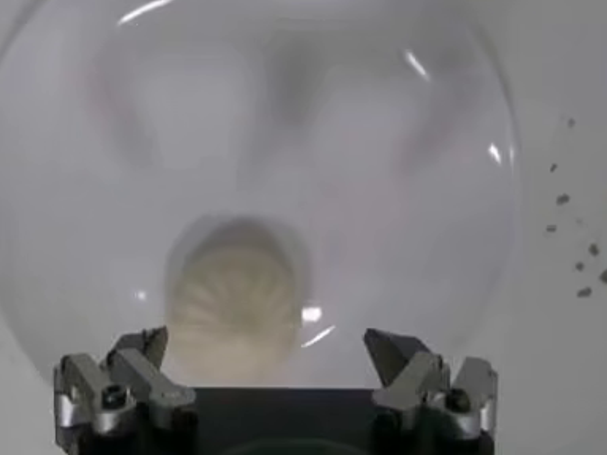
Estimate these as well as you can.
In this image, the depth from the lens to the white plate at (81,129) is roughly 11.1 in.
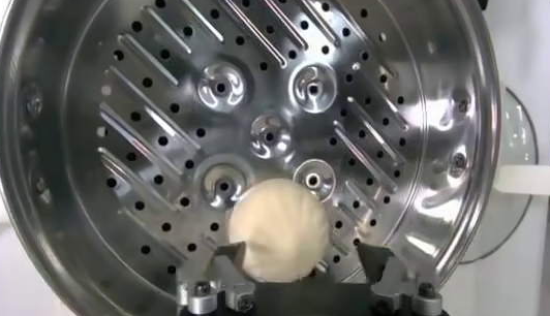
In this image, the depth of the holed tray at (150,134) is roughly 9.9 in.
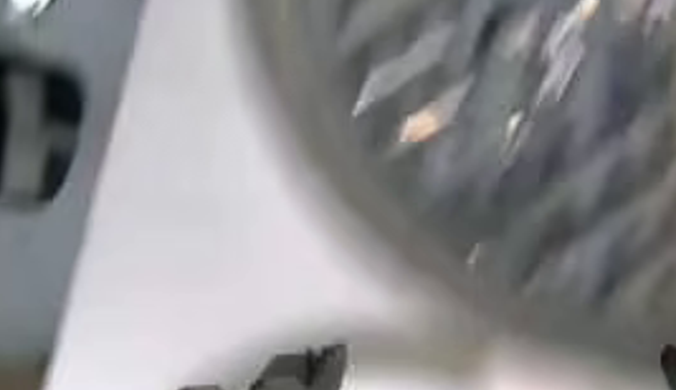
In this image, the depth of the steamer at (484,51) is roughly 12.8 in.
